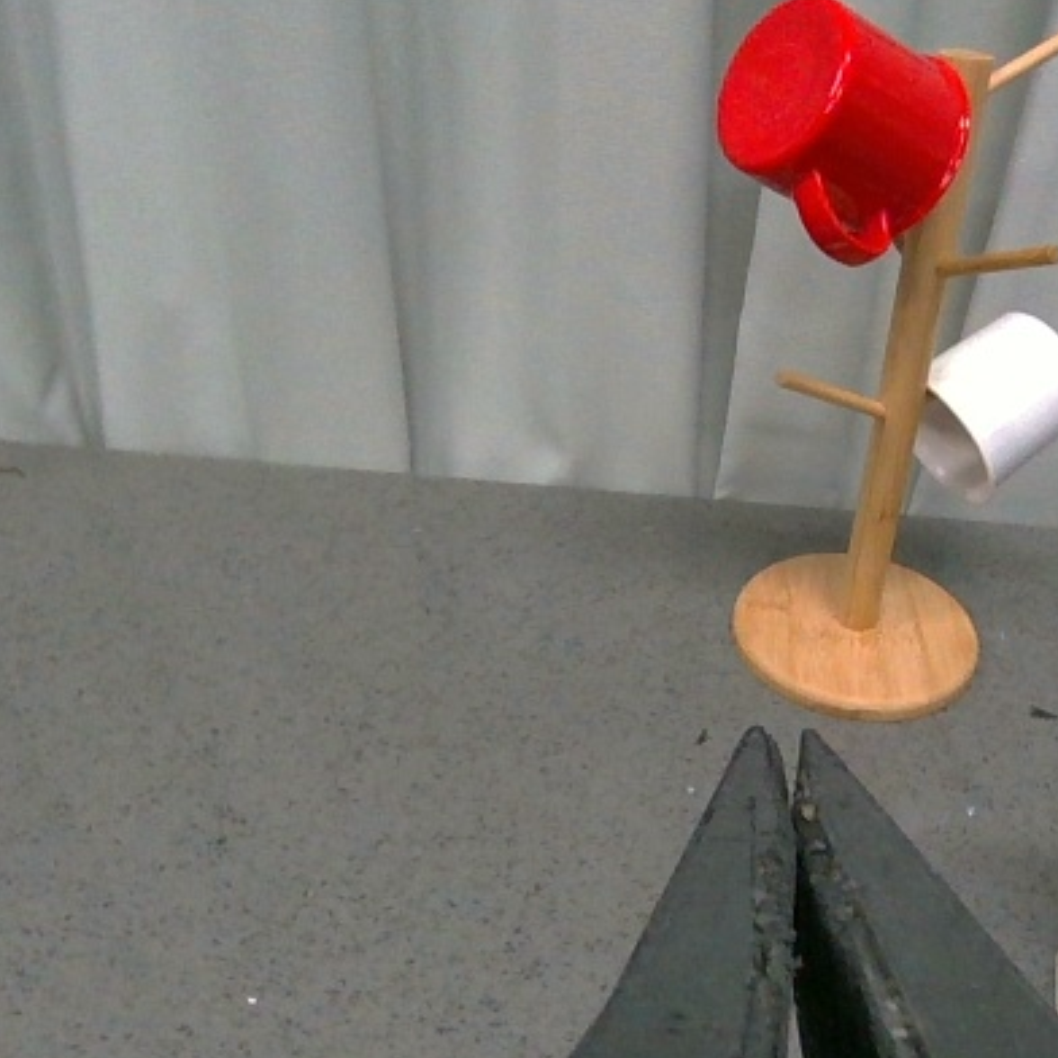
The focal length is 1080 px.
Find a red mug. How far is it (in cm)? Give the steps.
Location: (846, 114)
Endpoints: (726, 69), (946, 189)
Apparent span = √((946 - 726)² + (189 - 69)²) = 251 px
Physical span ≈ 9.4 cm
Distance from the camera = focal length × physical span / apparent span = 1080 × 9.4 / 251 = 40.4 cm
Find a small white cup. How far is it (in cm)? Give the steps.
Location: (1002, 400)
Endpoints: (949, 348), (1032, 451)
Apparent span = √((1032 - 949)² + (451 - 348)²) = 132 px
Physical span ≈ 6.2 cm
Distance from the camera = focal length × physical span / apparent span = 1080 × 6.2 / 132 = 50.7 cm
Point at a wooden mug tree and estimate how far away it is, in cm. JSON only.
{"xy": [875, 476], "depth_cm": 51.6}
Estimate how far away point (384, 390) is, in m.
0.670
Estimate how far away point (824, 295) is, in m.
0.600
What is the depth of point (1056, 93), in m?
0.539
